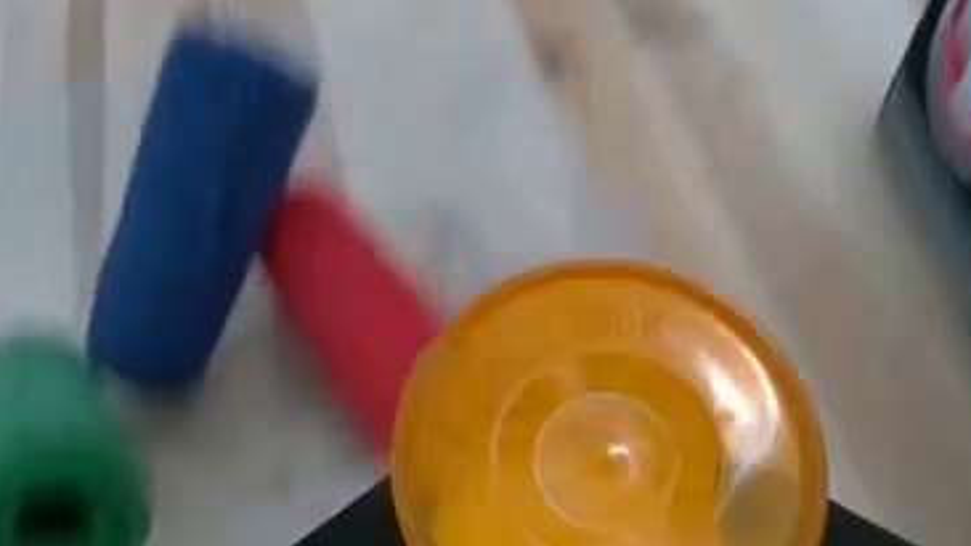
Question: If every pixel's y is replaced by the image height minus y, which side of the blue roll located at (x=232, y=96) does the green roll located at (x=51, y=478) land on, left or right?
Answer: left

Question: Drag the blue roll located at (x=232, y=96) horizontally toward the nearest side edge of the frame. Which of its sides is at the back, right or left?
Answer: right

Question: If the image is turned a quarter turn counterclockwise, does the red roll located at (x=356, y=308) end up lower or higher than the green roll located at (x=51, y=478)?
Answer: higher

